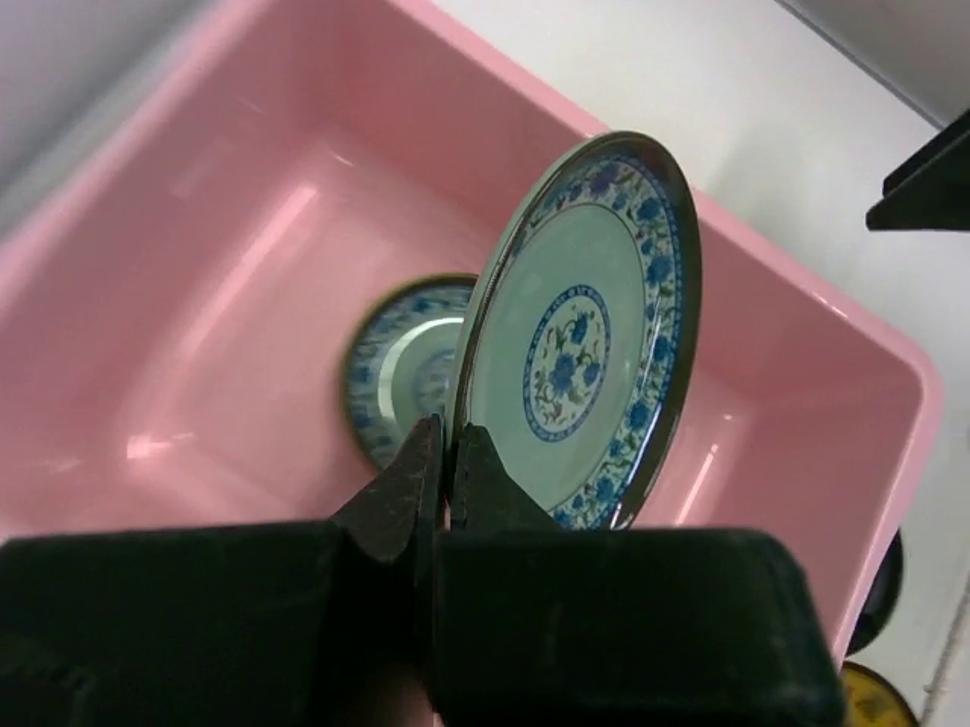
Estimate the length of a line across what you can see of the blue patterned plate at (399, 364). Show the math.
Physical span ≈ 12.2 cm
Opposite edges: (374, 464), (420, 281)
Apparent span = √((420 − 374)² + (464 − 281)²) = 189 px
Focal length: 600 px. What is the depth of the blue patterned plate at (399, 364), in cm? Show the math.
Distance = focal length × physical span / apparent span = 600 × 12.2 / 189 = 38.7 cm
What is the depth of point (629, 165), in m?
0.181
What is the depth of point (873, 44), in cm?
58.8
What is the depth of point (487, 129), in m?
0.343
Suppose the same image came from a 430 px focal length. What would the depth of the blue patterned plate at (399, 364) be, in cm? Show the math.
Distance = focal length × physical span / apparent span = 430 × 12.2 / 189 = 27.8 cm
